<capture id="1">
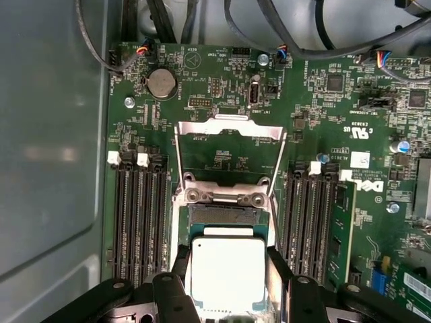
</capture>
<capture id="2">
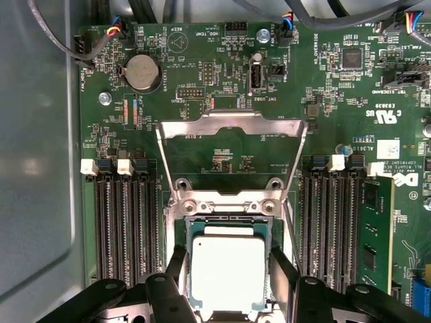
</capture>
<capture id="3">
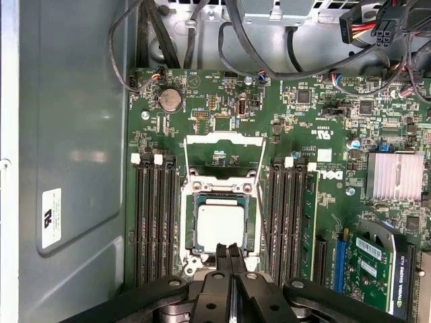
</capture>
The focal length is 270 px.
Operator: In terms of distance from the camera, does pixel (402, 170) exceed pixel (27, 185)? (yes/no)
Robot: Yes
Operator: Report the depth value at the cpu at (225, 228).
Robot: 248 mm
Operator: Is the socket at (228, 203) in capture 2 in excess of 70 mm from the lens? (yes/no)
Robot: Yes
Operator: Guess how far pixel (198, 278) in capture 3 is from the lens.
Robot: 119 mm
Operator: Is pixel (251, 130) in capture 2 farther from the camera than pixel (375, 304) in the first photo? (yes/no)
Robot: Yes
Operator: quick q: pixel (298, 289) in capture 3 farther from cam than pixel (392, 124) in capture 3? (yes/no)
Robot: No
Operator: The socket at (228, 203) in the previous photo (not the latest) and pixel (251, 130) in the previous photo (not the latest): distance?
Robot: 45 mm
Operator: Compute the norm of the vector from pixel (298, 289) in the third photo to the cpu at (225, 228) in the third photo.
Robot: 146 mm
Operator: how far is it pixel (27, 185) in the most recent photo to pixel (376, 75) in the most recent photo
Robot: 303 mm
